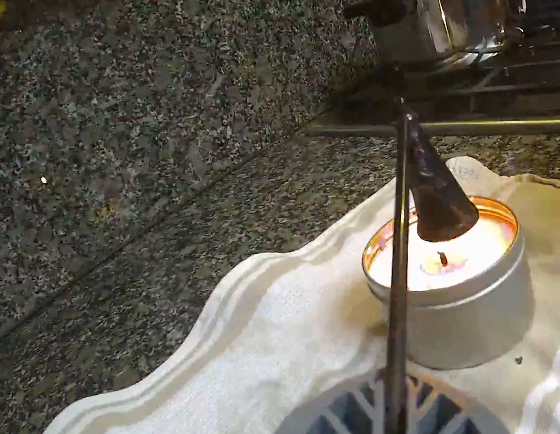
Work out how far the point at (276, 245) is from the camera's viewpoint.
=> approx. 0.403 m
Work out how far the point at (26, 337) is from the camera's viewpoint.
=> approx. 0.465 m
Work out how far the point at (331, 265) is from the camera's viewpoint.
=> approx. 0.328 m
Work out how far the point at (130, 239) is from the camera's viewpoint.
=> approx. 0.562 m
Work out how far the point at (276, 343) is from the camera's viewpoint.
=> approx. 0.280 m
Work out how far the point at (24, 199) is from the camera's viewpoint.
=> approx. 0.494 m
